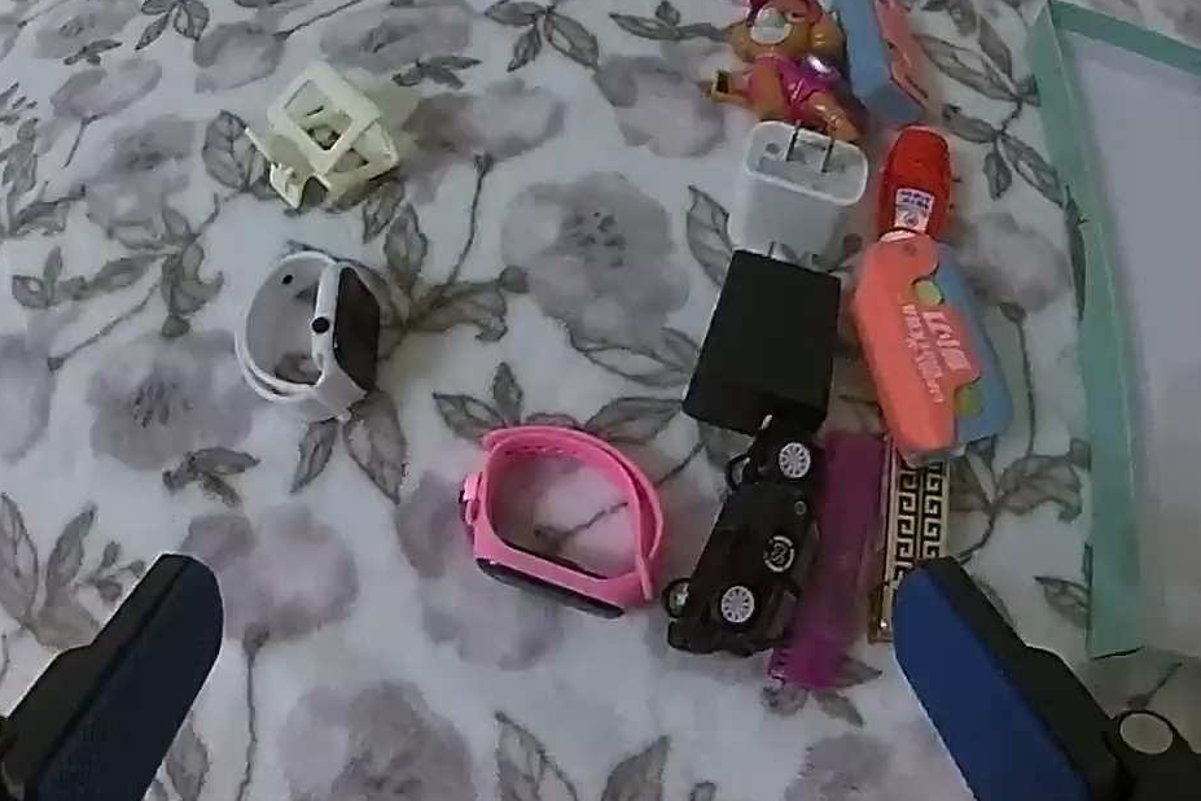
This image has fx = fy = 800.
Before I do anything, I need to know how wide the pink watch is. (Unit: meters) No need to be exact. Digits only.
Answer: 0.06
What's the camera depth reading for the pink watch in meters? No need to be exact. Digits only.
Answer: 0.22
how far away is the black toy car near [739, 594] from the pink watch near [502, 559]
(Unit: meters) No need to be exact. Digits only.
Answer: 0.07
